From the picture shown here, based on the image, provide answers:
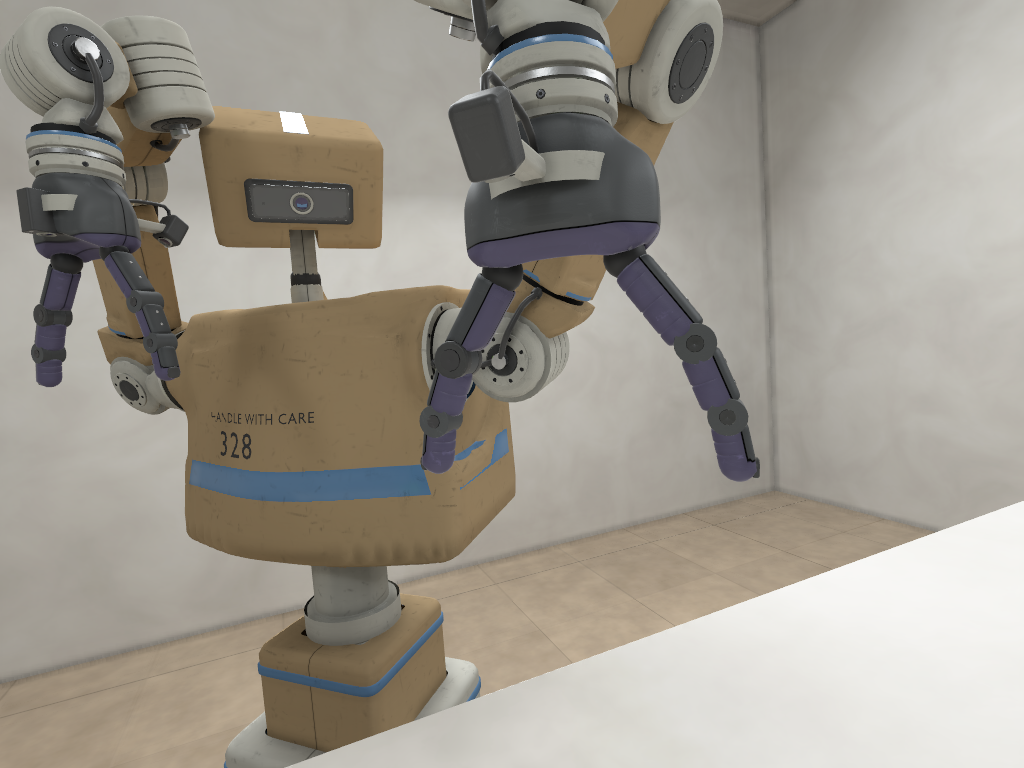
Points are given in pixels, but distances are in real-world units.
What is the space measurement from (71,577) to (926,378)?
3888 millimetres

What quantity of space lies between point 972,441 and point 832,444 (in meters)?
0.696

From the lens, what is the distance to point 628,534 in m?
2.889

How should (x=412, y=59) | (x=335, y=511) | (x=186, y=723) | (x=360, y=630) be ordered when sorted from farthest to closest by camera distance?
(x=412, y=59) → (x=186, y=723) → (x=360, y=630) → (x=335, y=511)

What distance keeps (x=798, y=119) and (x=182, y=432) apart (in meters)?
3.670

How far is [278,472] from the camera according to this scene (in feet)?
1.918

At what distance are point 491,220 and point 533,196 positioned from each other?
0.023 metres

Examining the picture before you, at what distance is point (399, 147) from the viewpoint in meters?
2.390

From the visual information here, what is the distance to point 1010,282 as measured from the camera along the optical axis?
2278mm

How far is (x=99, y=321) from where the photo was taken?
1.957m

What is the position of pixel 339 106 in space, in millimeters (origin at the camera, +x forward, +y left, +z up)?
(2277, 760, 1223)

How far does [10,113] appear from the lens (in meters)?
1.832

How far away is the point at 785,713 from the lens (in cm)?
37.6

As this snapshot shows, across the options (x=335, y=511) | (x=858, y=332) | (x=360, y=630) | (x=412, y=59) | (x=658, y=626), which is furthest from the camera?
(x=858, y=332)

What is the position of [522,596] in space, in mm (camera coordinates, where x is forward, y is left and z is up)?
(2259, -46, -929)

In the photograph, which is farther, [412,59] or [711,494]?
[711,494]

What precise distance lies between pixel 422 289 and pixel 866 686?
21.00 inches

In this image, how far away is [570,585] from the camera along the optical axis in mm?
2330

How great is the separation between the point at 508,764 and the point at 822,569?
247.9 cm

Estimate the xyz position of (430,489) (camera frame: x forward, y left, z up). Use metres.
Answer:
(0.560, 0.088, -0.114)

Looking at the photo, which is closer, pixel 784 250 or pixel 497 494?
pixel 497 494

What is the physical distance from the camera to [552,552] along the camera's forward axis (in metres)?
2.713
